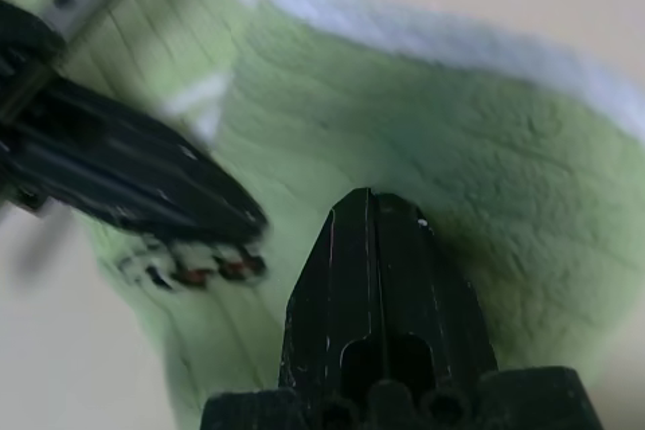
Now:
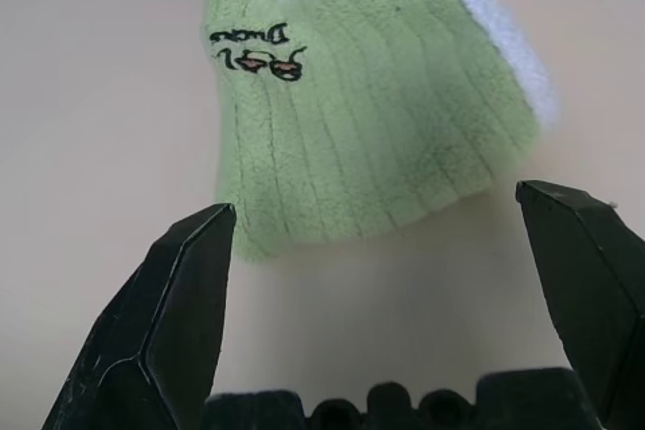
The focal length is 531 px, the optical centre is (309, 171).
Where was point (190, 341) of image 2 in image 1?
on the gripper
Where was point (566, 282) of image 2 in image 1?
on the gripper
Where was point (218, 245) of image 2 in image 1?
on the gripper
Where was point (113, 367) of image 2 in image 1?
on the gripper
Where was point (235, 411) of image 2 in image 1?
on the gripper
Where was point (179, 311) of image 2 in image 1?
on the gripper
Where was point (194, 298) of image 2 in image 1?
on the gripper
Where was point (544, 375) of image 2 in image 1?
on the gripper
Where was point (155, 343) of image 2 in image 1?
on the gripper
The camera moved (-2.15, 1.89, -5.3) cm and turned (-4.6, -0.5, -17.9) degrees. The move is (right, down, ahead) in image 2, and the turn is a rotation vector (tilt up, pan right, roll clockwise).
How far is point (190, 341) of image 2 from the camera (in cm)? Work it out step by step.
Match in image 1: it moves with the camera, so can't triangulate
Estimated depth: about 9.2 cm
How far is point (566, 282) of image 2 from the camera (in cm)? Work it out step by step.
Match in image 1: it moves with the camera, so can't triangulate
Estimated depth: about 10.1 cm
